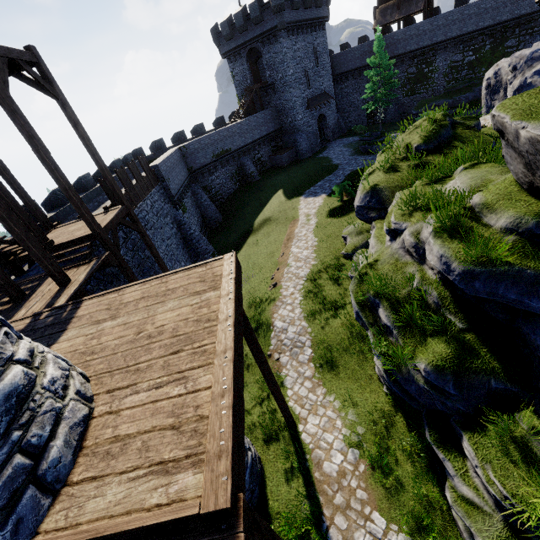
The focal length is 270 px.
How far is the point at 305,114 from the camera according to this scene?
117ft

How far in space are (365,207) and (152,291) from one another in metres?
8.88

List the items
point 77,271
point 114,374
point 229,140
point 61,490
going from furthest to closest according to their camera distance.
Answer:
point 229,140
point 77,271
point 114,374
point 61,490

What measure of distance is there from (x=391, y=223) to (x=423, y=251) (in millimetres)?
1725

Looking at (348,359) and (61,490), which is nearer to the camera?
(61,490)

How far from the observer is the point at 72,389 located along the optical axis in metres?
3.99

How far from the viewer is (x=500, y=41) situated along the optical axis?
30219 mm

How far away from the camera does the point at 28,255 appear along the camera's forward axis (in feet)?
34.1

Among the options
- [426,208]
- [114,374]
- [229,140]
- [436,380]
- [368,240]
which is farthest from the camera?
[229,140]

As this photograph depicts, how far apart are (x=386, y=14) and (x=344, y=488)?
49.6m

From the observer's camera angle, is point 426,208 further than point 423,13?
No

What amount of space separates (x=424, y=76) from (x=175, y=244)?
39.7m

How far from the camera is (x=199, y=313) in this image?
529 centimetres

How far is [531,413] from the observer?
473 cm

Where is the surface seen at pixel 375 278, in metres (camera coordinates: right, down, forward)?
(3.04, 0.26, 7.81)

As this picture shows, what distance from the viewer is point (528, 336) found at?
518cm

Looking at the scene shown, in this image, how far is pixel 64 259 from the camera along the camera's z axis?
389 inches

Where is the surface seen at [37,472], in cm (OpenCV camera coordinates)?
(-272, 237, 316)

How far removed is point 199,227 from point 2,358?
2518 centimetres

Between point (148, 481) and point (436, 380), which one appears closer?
point (148, 481)

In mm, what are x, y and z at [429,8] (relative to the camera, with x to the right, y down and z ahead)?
(20396, -33597, 34625)

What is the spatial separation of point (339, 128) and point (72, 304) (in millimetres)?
44825

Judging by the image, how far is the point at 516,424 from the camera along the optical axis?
5020 mm
